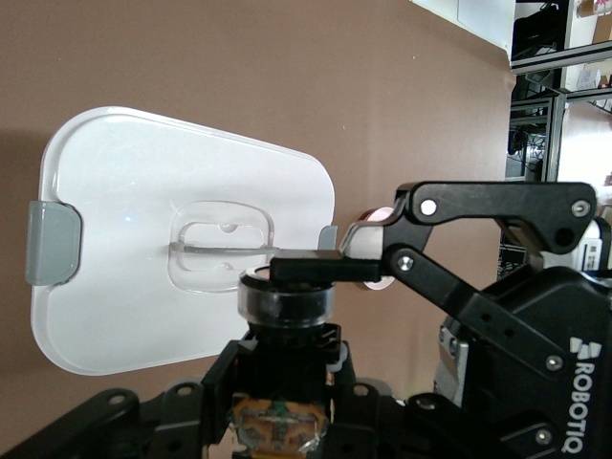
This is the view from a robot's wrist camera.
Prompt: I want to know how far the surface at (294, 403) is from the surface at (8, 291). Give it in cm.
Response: 41.7 centimeters

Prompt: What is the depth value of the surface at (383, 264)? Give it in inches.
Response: 5.4 inches

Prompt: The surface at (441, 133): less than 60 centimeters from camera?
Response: no

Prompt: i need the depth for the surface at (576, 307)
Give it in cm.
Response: 12.1 centimeters

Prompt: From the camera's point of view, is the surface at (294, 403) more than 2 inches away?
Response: yes

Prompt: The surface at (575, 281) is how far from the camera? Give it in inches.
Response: 4.8 inches

